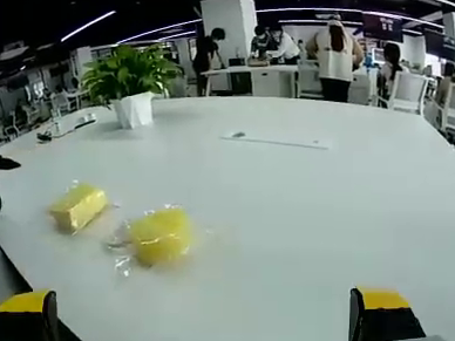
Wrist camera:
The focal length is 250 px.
**Question:** How much jaw opening does the yellow silicone block at column 161, row 236 require?
**Answer:** 7.9 cm

**Question:** Camera-to-potted plant range?
**Answer:** 80.3 cm

**Question:** distance camera the yellow silicone block at column 161, row 236
**Answer:** 29.8 cm

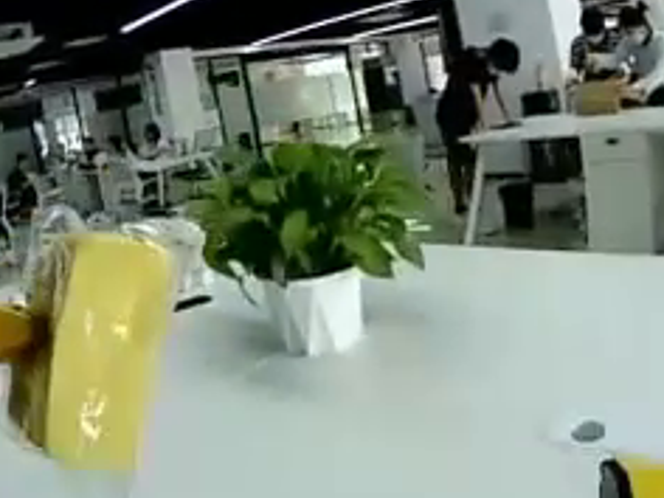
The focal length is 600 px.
**Question:** Camera-to-potted green plant at column 305, row 220 range?
**Answer:** 77.5 cm

**Question:** distance camera the white pot
**Answer:** 85.7 cm

